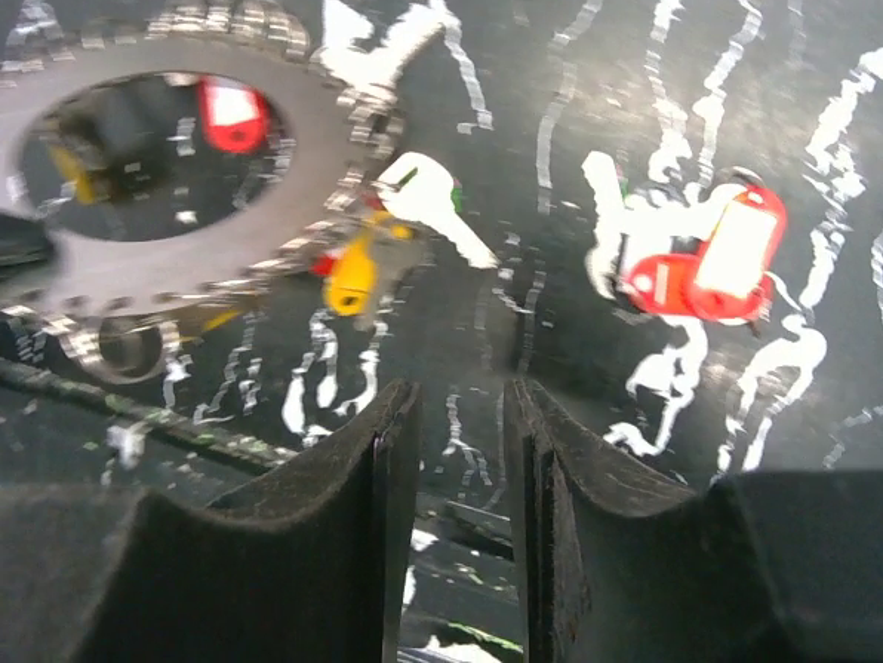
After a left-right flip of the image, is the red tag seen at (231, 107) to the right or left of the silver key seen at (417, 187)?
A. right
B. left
A.
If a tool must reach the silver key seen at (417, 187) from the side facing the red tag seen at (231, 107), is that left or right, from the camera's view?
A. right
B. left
B.
